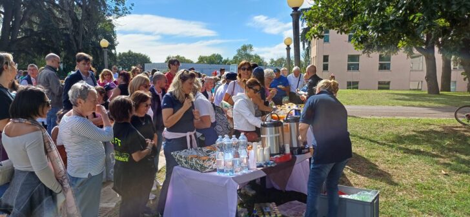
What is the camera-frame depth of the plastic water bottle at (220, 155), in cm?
291.0
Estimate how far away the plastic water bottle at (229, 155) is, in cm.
288.1
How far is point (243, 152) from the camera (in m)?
3.01
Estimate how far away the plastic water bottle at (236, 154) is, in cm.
296.7
